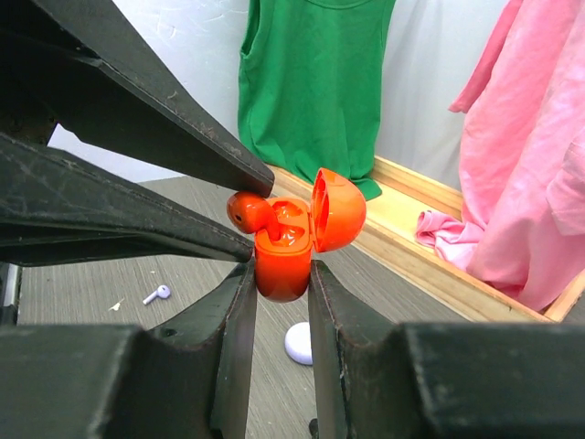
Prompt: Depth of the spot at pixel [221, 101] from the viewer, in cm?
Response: 73.4cm

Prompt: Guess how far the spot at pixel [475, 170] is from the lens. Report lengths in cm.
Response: 56.8cm

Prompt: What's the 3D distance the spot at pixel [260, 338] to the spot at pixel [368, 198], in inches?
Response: 15.1in

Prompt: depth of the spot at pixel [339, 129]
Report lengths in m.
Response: 0.689m

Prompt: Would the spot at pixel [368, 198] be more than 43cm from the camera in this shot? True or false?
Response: True

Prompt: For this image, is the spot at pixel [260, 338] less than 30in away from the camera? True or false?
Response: True

